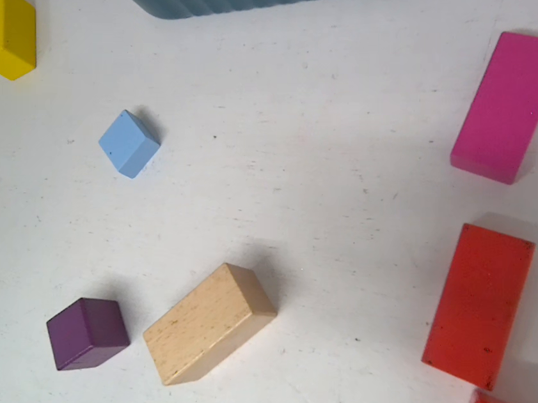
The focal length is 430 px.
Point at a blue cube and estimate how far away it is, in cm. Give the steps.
Position in the image: (130, 145)
Edges: (109, 128), (148, 161)
Size in the image = sqrt((148 - 109)**2 + (161 - 128)**2) = 51 px
Actual size ~ 3.4 cm
Depth = focal length * actual size / size in the image = 430 * 3.4 / 51 = 28.7 cm
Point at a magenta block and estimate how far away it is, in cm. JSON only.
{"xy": [526, 60], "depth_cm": 19.2}
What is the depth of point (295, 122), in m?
0.247
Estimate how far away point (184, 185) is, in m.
0.269
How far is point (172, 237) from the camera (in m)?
0.264
